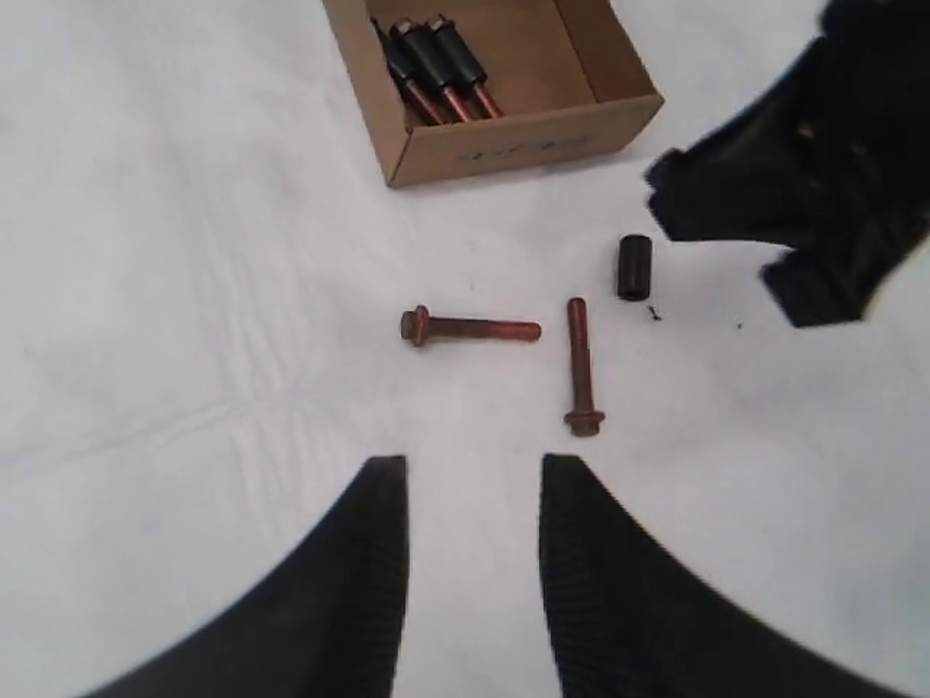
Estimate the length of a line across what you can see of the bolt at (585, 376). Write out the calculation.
True size ≈ 7.2 cm
Edges: (585, 301), (585, 436)
Size in the image = 436 − 301 = 135 px
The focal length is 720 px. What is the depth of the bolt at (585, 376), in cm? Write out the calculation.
Distance = focal length × true size ÷ size in the image = 720 × 7.2 ÷ 135 = 38.4 cm
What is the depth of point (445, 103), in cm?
39.4
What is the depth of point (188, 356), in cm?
31.8
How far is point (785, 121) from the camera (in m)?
0.222
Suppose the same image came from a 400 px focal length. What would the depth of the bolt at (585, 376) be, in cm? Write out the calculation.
Distance = focal length × true size ÷ size in the image = 400 × 7.2 ÷ 135 = 21.3 cm
